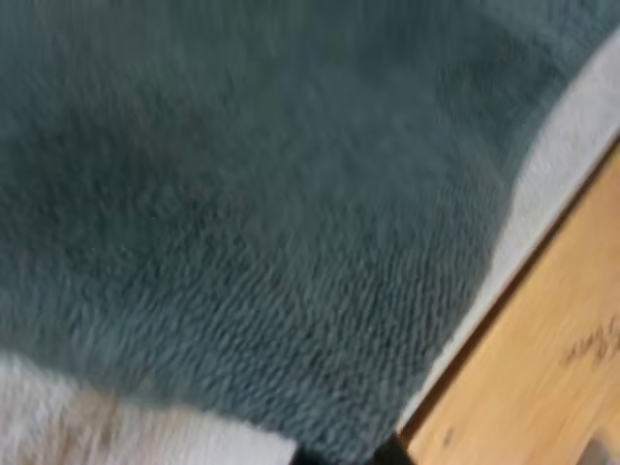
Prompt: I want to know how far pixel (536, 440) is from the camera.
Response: The distance between the lens and pixel (536, 440) is 0.282 m.

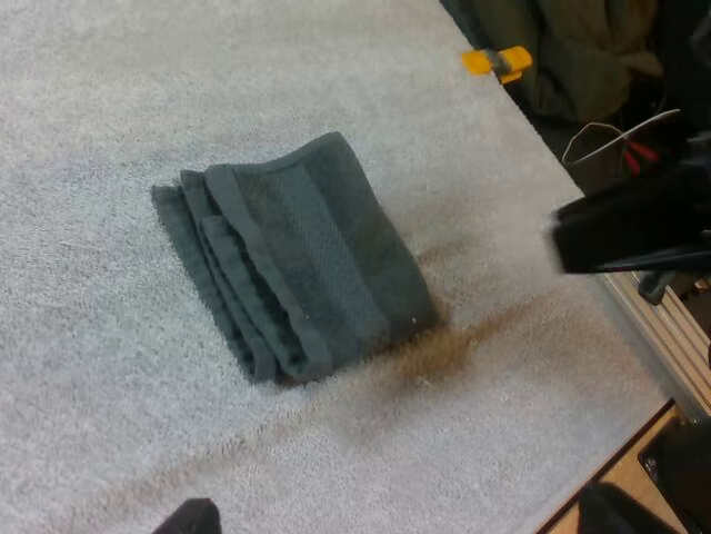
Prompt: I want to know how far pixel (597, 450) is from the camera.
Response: The distance between the lens and pixel (597, 450) is 0.480 m.

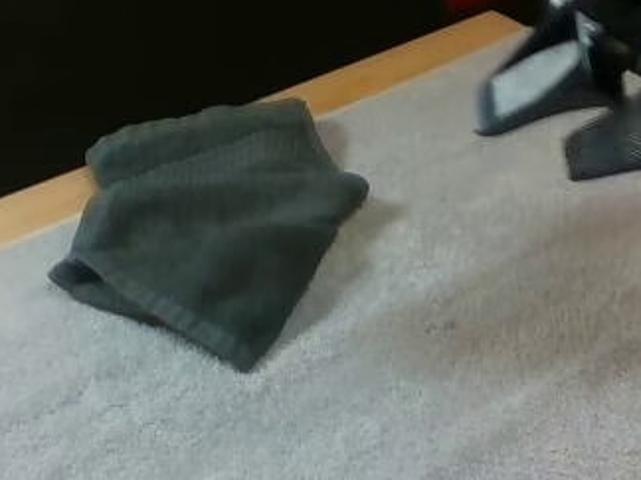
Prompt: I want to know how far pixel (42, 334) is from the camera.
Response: The distance between the lens and pixel (42, 334) is 0.557 m.

